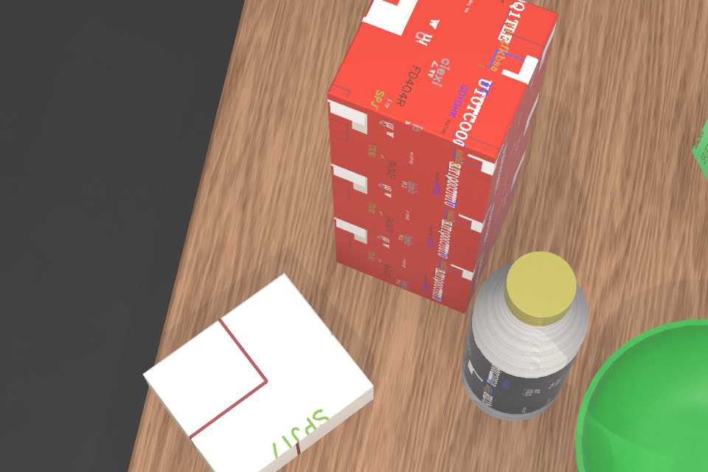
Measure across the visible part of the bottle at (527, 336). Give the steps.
Physical size ≈ 5.0 cm
Endpoints: (471, 318), (577, 353)
Size in the image = √((577 − 471)² + (353 − 318)²) = 112 px
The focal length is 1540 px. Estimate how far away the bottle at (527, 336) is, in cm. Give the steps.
Distance from the camera = focal length × physical size / size in the image = 1540 × 5.0 / 112 = 68.8 cm
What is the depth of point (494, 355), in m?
0.693
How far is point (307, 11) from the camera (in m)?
0.865
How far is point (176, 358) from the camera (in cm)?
76.7
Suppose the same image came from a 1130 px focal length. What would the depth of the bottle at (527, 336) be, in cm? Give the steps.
Distance from the camera = focal length × physical size / size in the image = 1130 × 5.0 / 112 = 50.4 cm
